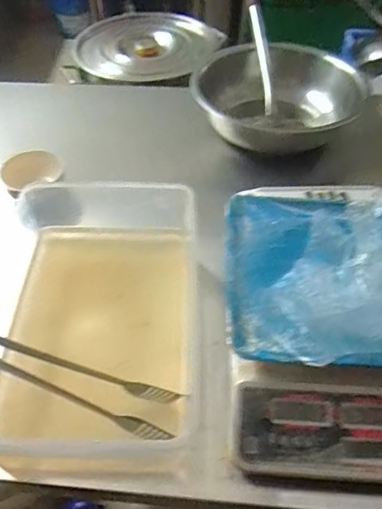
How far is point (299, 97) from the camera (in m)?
0.81
